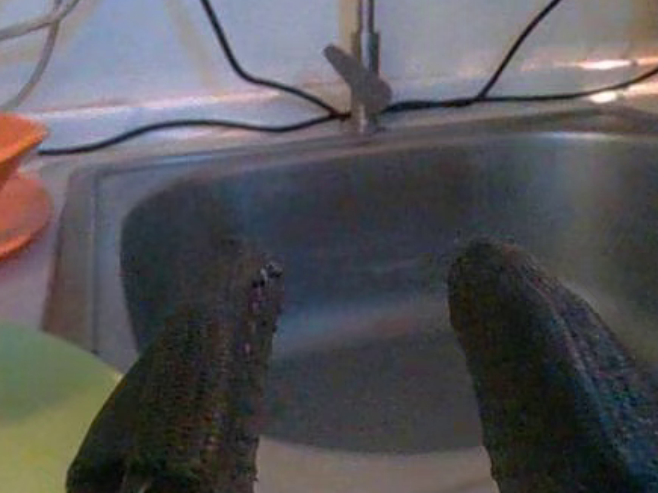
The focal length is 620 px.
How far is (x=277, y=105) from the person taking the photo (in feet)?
1.814

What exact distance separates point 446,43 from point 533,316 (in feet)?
1.905

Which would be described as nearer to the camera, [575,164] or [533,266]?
[533,266]

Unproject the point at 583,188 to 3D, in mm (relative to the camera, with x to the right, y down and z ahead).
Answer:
(228, -52, 552)

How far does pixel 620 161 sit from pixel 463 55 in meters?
0.189

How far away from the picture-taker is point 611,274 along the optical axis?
21.84 inches

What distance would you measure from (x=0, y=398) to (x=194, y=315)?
0.135m

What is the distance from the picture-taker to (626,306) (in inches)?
21.42

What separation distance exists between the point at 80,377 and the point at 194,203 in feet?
0.929

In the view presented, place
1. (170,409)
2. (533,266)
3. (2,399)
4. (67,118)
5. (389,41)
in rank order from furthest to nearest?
(389,41) → (67,118) → (2,399) → (533,266) → (170,409)

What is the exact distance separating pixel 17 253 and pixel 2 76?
226mm

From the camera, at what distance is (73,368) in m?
0.190

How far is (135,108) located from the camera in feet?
1.715

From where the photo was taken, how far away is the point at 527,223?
1.871ft

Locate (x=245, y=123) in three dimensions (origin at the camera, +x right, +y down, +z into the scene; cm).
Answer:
(-7.5, -11.1, 54.7)

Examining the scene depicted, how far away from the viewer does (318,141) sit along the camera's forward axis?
1.706ft

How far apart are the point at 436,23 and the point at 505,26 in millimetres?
80

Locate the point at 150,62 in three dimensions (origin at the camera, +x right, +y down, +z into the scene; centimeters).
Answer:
(-15.4, -15.8, 51.6)

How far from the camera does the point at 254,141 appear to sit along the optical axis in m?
0.535

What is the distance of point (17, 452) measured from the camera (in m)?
0.156

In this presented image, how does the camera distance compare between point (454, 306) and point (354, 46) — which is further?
point (354, 46)

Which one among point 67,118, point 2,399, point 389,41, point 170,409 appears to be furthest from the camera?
point 389,41

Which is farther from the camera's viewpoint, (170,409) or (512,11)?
(512,11)
